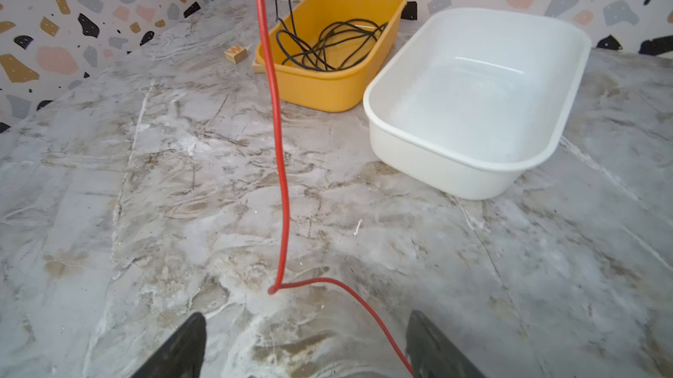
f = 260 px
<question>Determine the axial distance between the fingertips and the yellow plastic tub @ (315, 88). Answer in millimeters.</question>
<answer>271 millimeters</answer>
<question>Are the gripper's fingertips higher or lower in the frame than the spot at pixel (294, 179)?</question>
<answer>Lower</answer>
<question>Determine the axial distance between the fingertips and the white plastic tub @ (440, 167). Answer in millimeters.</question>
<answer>143 millimeters</answer>
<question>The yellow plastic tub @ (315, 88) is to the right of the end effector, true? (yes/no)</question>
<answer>Yes</answer>
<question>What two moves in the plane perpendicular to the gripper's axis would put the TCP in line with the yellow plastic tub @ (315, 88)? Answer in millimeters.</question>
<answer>15 millimeters to the right; 39 millimeters up</answer>
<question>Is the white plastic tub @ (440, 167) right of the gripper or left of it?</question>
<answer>Right</answer>
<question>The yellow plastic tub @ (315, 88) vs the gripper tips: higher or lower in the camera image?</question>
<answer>Higher</answer>
